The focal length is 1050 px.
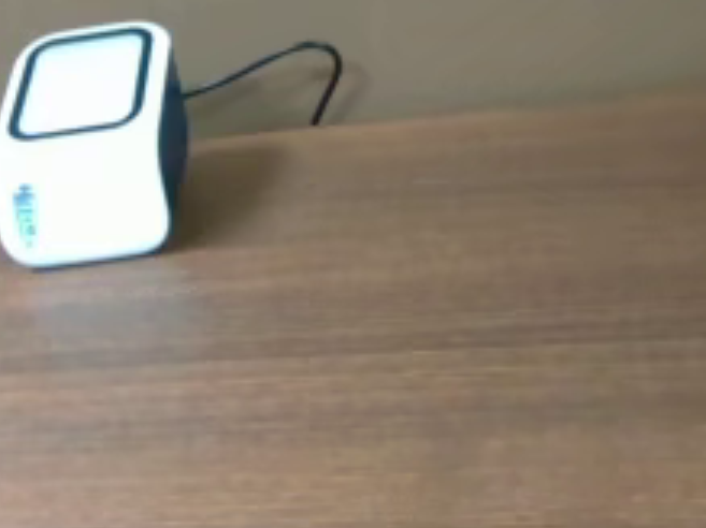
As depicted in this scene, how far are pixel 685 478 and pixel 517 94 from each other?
0.330 m

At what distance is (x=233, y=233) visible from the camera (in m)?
0.547

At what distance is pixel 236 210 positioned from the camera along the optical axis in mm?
567

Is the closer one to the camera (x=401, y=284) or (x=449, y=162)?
(x=401, y=284)

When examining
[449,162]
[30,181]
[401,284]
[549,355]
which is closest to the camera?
[549,355]

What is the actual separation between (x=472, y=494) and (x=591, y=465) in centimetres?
4.2

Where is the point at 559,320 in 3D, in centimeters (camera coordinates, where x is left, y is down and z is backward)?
(-8.6, 2.3, -43.6)

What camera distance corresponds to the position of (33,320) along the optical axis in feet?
1.658

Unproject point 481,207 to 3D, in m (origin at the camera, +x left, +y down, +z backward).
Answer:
(-0.066, -0.029, -0.525)

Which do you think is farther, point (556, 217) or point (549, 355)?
point (556, 217)

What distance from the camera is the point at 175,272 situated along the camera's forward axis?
20.51 inches

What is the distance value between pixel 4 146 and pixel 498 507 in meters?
0.317

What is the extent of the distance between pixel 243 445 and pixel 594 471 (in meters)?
0.130

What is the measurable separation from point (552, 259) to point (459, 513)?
0.510 feet

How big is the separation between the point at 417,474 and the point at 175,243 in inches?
8.79

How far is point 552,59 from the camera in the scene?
0.615 metres

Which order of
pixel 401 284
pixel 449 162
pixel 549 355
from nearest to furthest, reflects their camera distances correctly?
pixel 549 355 → pixel 401 284 → pixel 449 162

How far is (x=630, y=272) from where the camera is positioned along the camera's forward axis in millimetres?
454

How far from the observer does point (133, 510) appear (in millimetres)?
384

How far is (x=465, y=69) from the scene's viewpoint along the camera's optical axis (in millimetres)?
626

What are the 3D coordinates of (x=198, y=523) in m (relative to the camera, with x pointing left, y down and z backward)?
(0.052, 0.088, -0.374)

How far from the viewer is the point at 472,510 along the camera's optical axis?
1.169 feet
